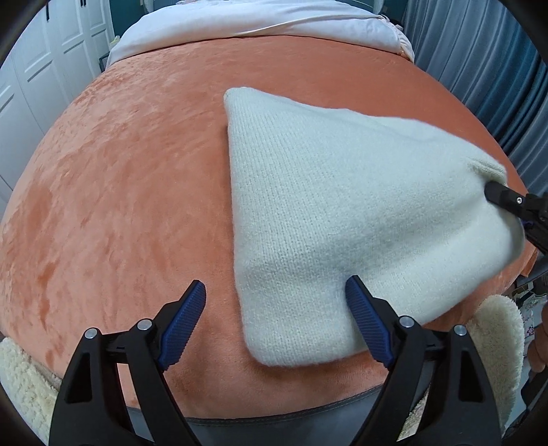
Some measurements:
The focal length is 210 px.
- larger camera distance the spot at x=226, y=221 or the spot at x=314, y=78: The spot at x=314, y=78.
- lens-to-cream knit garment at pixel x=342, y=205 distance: 117 millimeters.
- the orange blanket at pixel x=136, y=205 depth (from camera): 182 millimeters.
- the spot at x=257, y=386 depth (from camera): 115 millimeters.
